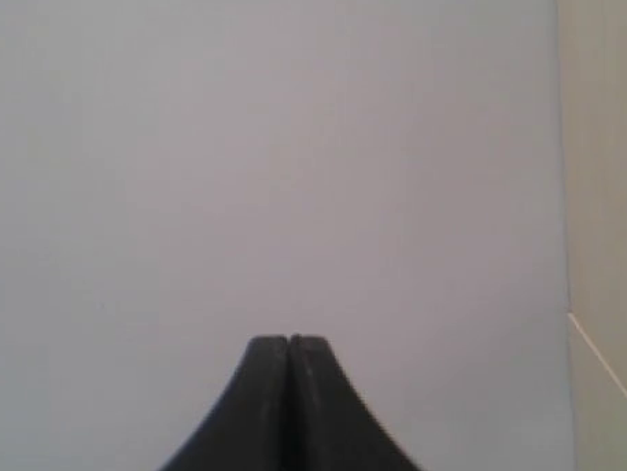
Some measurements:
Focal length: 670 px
### At what distance from the camera does the surface at (324, 264) appear, in inches?
26.3 inches

### Is distance camera to the surface at (67, 451) smaller than 20 inches? Return a boolean.
false

### Camera distance of the surface at (436, 180), in inches?
25.5 inches

### The surface at (320, 368) vs the surface at (458, 203): is the first one farther from the camera? Return a boolean.
false

### Depth estimate for the surface at (421, 4), please. Measure in inches.
23.2 inches

### Distance of the surface at (498, 194) from the lens, in inches?
25.9 inches

